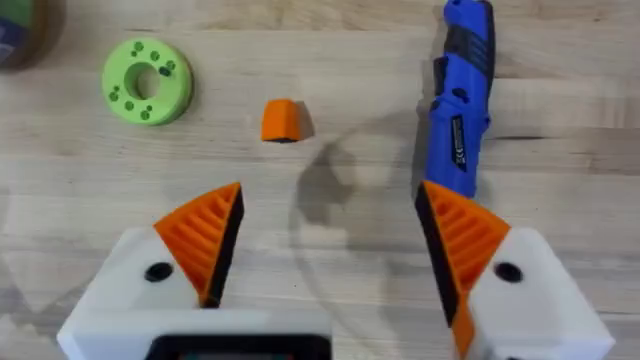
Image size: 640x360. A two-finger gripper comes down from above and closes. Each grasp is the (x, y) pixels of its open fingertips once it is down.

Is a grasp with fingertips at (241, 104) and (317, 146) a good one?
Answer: Yes

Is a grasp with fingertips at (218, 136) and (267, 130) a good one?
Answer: No

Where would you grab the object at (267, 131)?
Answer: [[254, 123], [303, 116]]

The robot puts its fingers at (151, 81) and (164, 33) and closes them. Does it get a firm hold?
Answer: Yes

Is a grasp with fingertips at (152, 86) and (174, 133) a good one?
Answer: Yes

